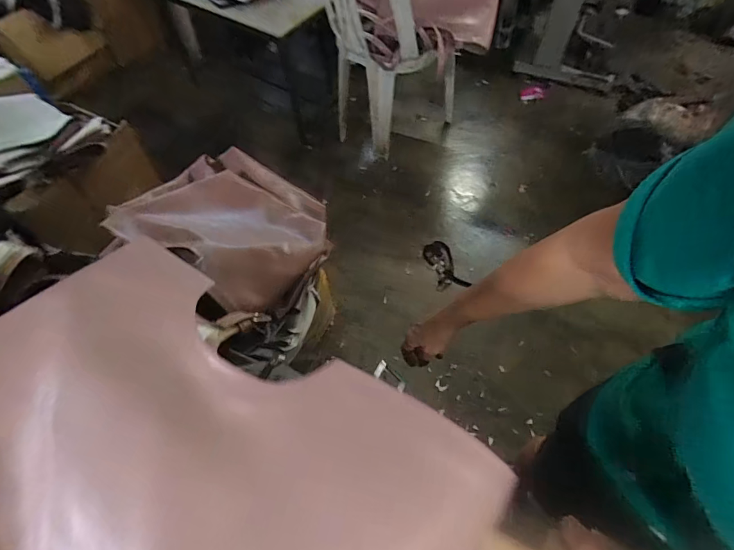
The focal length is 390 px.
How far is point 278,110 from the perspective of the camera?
1853 mm

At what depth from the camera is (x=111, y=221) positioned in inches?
29.52

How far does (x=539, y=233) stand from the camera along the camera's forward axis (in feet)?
4.676

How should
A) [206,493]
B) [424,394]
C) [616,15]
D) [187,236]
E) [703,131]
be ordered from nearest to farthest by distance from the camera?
1. [206,493]
2. [187,236]
3. [424,394]
4. [703,131]
5. [616,15]

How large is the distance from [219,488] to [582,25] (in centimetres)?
270.8

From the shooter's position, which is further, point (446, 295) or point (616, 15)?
point (616, 15)

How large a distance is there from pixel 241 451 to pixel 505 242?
4.444 ft

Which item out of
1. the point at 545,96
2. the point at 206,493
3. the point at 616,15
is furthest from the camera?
the point at 616,15

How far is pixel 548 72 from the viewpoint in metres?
1.885

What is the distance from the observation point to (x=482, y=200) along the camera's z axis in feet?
4.934

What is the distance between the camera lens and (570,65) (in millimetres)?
1912

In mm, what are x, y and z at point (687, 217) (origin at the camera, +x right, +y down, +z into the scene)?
(187, -34, 225)

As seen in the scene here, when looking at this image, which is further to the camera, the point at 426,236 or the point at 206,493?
the point at 426,236

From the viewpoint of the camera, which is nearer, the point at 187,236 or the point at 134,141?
the point at 187,236

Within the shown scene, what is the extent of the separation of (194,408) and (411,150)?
5.466ft

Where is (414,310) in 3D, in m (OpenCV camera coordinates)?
(0.157, 0.119, 1.288)

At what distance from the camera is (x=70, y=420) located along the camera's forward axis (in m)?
0.232

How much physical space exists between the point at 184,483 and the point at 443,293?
1139 mm

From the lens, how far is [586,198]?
1400 millimetres

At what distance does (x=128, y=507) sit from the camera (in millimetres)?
200

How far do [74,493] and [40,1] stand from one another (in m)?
2.350

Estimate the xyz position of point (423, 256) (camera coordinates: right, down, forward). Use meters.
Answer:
(0.199, -0.067, 1.369)

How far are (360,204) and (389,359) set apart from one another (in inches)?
24.92
